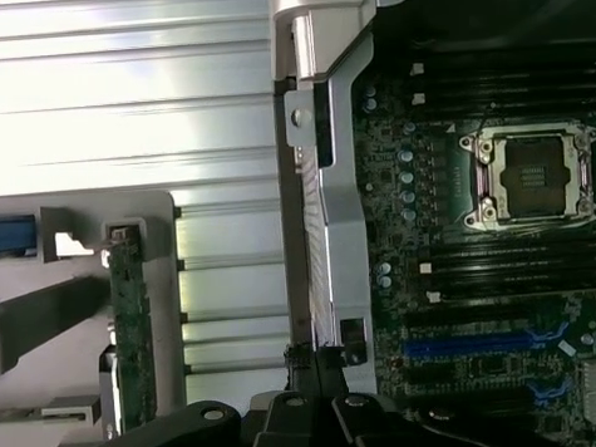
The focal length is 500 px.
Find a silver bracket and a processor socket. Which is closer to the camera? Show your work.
Silver bracket: pixel (298, 102), depth ~ 21.6 cm
Processor socket: pixel (532, 168), depth ~ 35.1 cm
Compare the depths: 21.6 < 35.1
Closer: silver bracket
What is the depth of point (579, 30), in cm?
32.4
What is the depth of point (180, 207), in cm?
36.9
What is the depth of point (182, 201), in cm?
36.9
